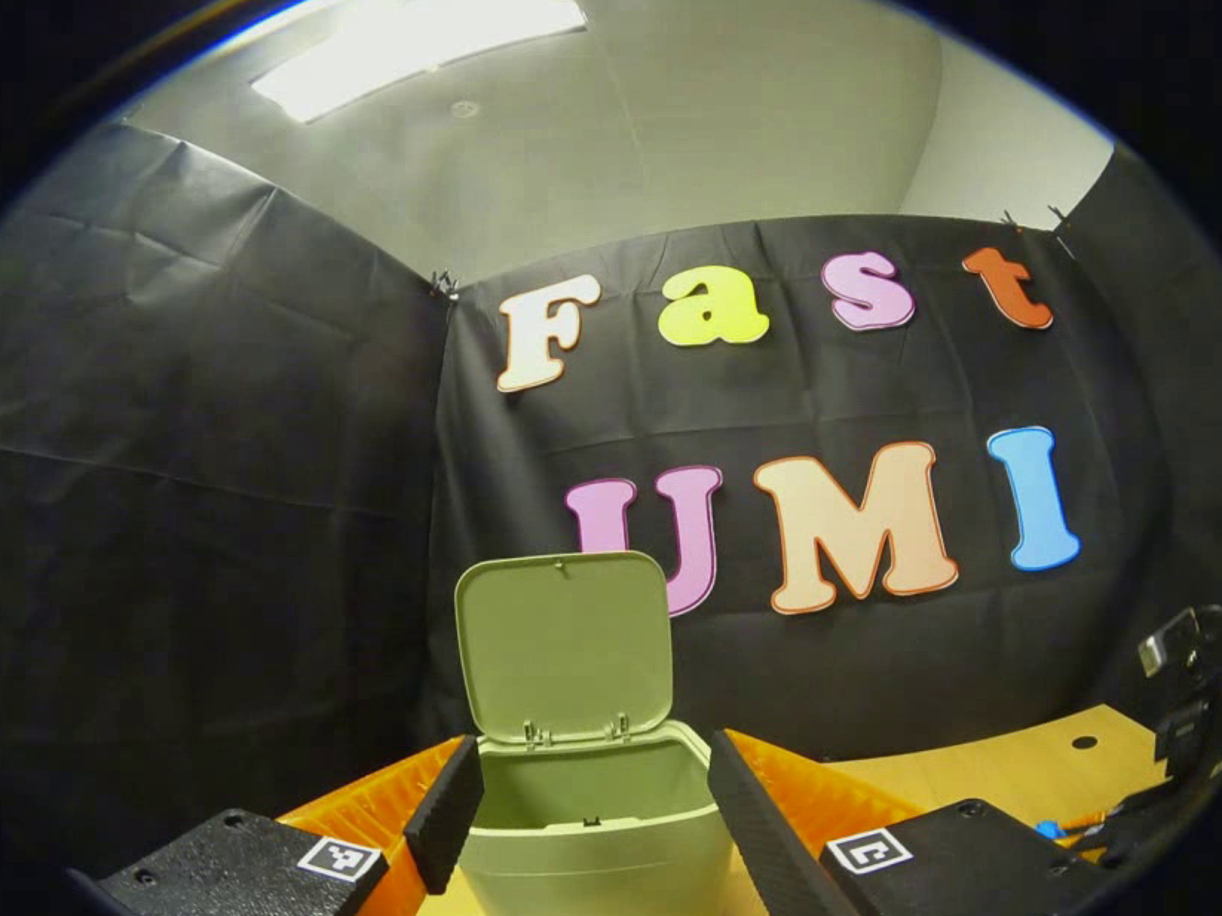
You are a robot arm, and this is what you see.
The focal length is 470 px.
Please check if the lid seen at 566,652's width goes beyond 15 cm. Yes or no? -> yes
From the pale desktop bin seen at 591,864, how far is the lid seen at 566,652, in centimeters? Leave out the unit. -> 21.8
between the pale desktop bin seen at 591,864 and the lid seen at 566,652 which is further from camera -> lid
